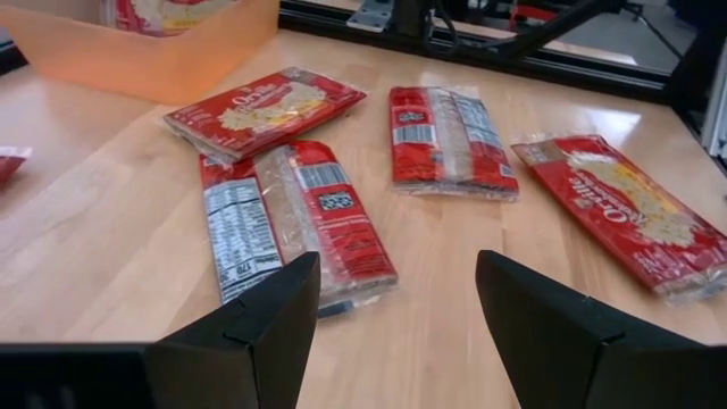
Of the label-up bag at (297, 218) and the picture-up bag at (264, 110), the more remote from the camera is the picture-up bag.
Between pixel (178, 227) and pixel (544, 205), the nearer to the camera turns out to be pixel (178, 227).
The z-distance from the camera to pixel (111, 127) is thirty-two centimetres.
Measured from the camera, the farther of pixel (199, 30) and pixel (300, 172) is pixel (199, 30).
